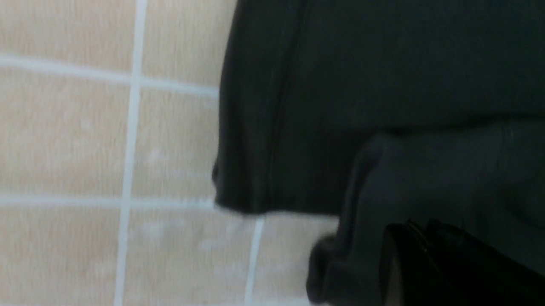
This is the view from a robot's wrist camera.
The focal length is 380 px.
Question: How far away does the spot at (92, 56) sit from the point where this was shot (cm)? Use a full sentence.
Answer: The camera's distance to the spot at (92, 56) comes out to 11.2 cm.

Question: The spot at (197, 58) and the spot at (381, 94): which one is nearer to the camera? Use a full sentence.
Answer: Of the two, the spot at (197, 58) and the spot at (381, 94), the one nearest the camera is the spot at (197, 58).

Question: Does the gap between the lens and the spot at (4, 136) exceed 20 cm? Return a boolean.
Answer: False

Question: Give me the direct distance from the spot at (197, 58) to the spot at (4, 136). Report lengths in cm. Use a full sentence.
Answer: Between the spot at (197, 58) and the spot at (4, 136), the distance is 6.1 cm.

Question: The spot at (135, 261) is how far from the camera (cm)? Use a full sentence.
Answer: Measured from the camera, the spot at (135, 261) is 14.1 cm away.

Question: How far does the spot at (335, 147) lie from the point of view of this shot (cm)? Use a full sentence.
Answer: The spot at (335, 147) is at a depth of 14.3 cm.

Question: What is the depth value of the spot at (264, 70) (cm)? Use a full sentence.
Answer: Looking through the camera, the spot at (264, 70) is about 12.5 cm away.

